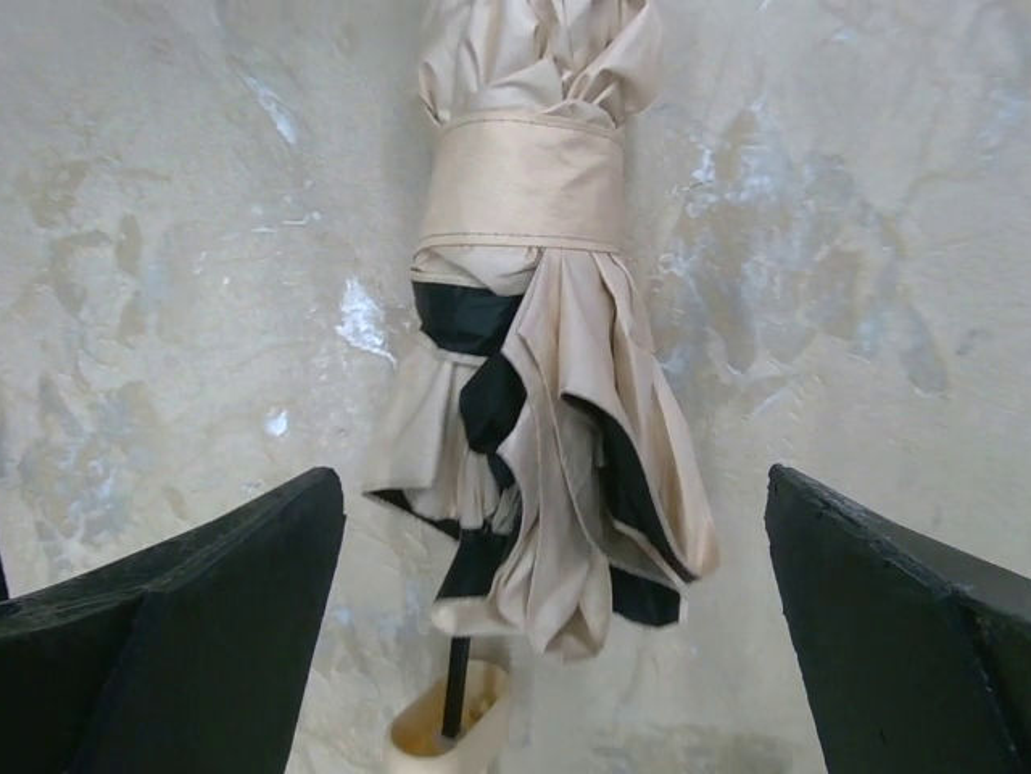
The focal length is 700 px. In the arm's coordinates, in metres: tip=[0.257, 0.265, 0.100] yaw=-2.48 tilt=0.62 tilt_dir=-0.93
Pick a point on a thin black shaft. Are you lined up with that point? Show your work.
Thin black shaft: at (459, 652)
Where the gripper would land if lowered straight down: (551, 493)
Error right in the picture ≈ -0.030 m
Error up in the picture ≈ -0.071 m
Picture right, in the arm's axes = (cos(yaw), sin(yaw)) = (cos(-2.48), sin(-2.48)) = (-0.789, -0.614)
Picture up, in the arm's axes = (-sin(yaw), cos(yaw)) = (0.614, -0.789)
Move = error right × picture right + error up × picture up = -0.030 × (-0.789, -0.614) + (-0.071) × (0.614, -0.789) = (-0.020, 0.074) m
Goal = tip + move = (0.257, 0.265) + (-0.020, 0.074) = (0.237, 0.339) m
Length of the move = √((-0.020)² + 0.074²) = 0.077 m
Lined up (within 0.02 m)? 0.077 ≥ 0.02, so no
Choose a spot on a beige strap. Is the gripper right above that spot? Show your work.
Beige strap: at (525, 186)
Where the gripper would land if lowered straight down: (551, 493)
Error right in the picture ≈ -0.005 m
Error up in the picture ≈ 0.070 m
Picture right, in the arm's axes = (cos(yaw), sin(yaw)) = (cos(-2.48), sin(-2.48)) = (-0.789, -0.614)
Picture up, in the arm's axes = (-sin(yaw), cos(yaw)) = (0.614, -0.789)
Move = error right × picture right + error up × picture up = -0.005 × (-0.789, -0.614) + 0.070 × (0.614, -0.789) = (0.047, -0.052) m
Goal = tip + move = (0.257, 0.265) + (0.047, -0.052) = (0.304, 0.213) m
Length of the move = √(0.047² + (-0.052)²) = 0.070 m
Lined up (within 0.02 m)? 0.070 ≥ 0.02, so no
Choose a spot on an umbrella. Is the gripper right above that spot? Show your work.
Umbrella: at (530, 452)
Where the gripper would land if lowered straight down: (551, 493)
Error right in the picture ≈ -0.004 m
Error up in the picture ≈ 0.012 m
Picture right, in the arm's axes = (cos(yaw), sin(yaw)) = (cos(-2.48), sin(-2.48)) = (-0.789, -0.614)
Picture up, in the arm's axes = (-sin(yaw), cos(yaw)) = (0.614, -0.789)
Move = error right × picture right + error up × picture up = -0.004 × (-0.789, -0.614) + 0.012 × (0.614, -0.789) = (0.011, -0.007) m
Goal = tip + move = (0.257, 0.265) + (0.011, -0.007) = (0.268, 0.258) m
Length of the move = √(0.011² + (-0.007)²) = 0.013 m
Lined up (within 0.02 m)? 0.013 < 0.02, so yes
